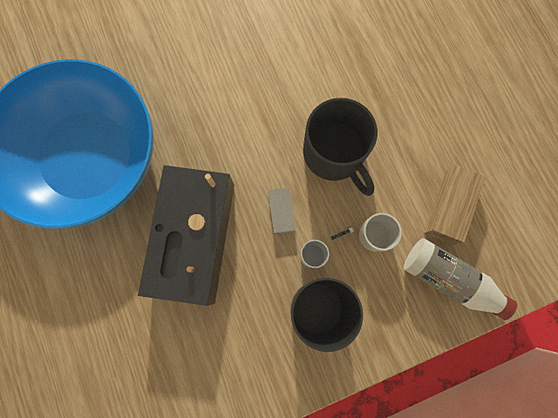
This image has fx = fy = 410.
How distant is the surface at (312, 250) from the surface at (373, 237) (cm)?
9 centimeters
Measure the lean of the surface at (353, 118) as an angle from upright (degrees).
1 deg
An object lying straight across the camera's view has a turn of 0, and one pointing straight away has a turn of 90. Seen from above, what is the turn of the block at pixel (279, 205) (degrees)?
82 deg
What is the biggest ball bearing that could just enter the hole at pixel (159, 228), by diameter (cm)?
1 centimeter
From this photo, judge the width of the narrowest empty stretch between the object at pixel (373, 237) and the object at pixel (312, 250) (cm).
5 centimeters
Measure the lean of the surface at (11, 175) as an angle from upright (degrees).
46 deg
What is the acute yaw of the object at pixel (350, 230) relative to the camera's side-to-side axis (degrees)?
24 deg
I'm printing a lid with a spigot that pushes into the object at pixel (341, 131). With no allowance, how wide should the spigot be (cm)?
9 centimeters
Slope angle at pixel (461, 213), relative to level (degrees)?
0 deg
